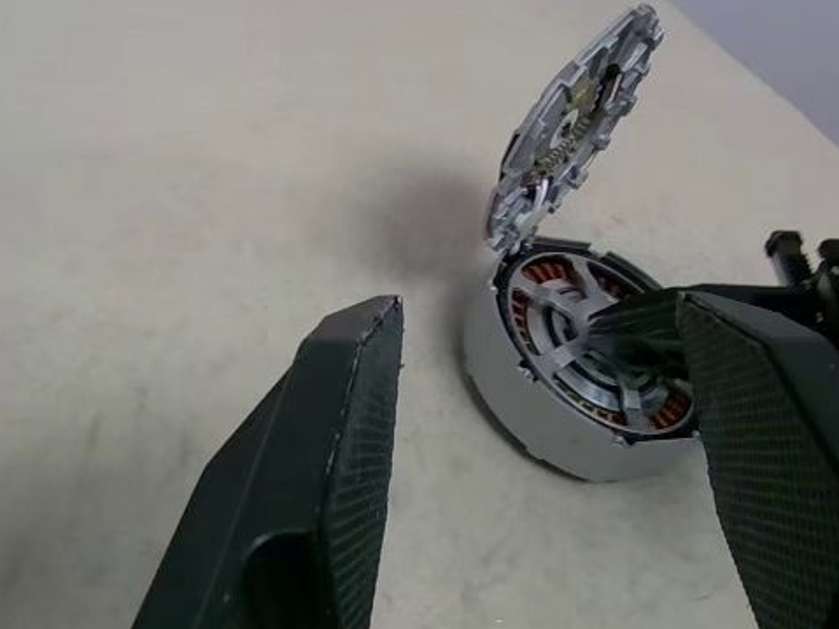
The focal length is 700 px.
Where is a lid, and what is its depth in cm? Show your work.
Pixel: (578, 114)
Edges: (487, 243), (654, 9)
Size in pixels = √((654 − 487)² + (243 − 9)²) = 287 px
Real size ≈ 8.9 cm
Depth = focal length × real size ÷ size in pixels = 700 × 8.9 ÷ 287 = 21.7 cm
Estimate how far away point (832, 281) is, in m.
0.22
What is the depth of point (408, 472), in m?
0.21
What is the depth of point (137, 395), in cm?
18.8
